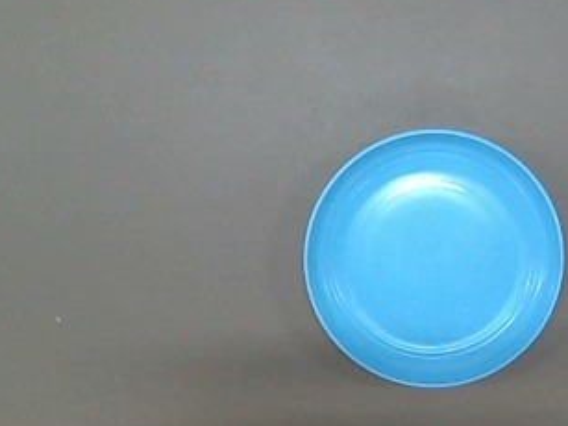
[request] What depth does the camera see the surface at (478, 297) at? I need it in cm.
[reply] Approx. 54.7 cm
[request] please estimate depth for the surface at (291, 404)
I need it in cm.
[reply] Approx. 57.8 cm
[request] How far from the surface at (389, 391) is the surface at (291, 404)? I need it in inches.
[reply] Approx. 3.2 in
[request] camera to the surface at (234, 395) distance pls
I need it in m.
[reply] Approx. 0.585 m
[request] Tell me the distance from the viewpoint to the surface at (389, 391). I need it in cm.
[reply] Approx. 56.7 cm
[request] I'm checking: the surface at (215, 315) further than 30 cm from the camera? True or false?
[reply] True
